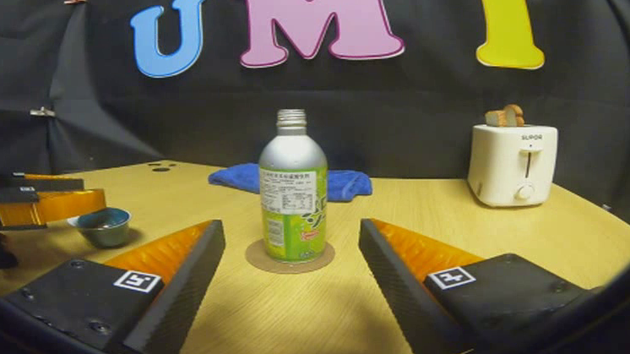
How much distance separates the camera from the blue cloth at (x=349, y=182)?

Roughly 45.5 cm.

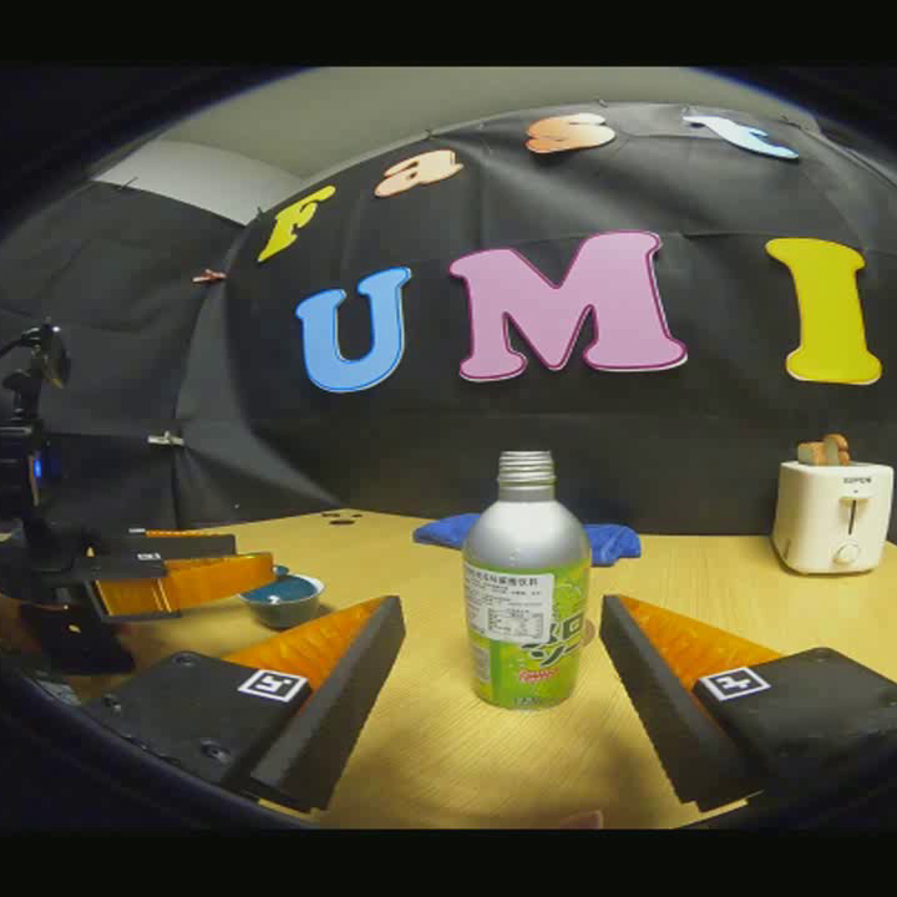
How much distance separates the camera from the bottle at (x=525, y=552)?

Roughly 16.5 cm.

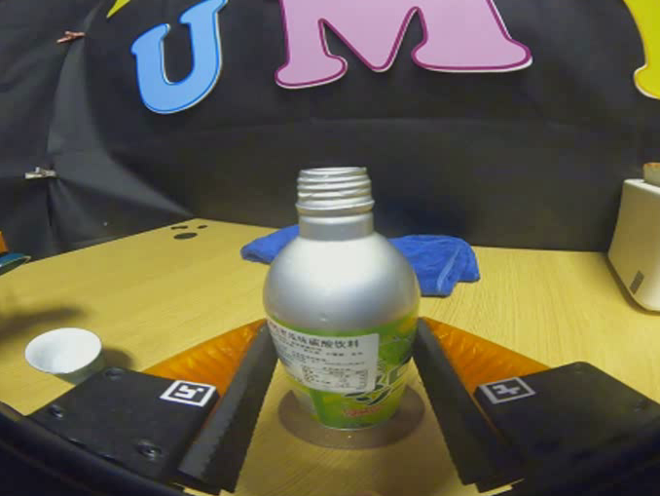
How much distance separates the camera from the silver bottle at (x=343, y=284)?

Roughly 10.4 cm.

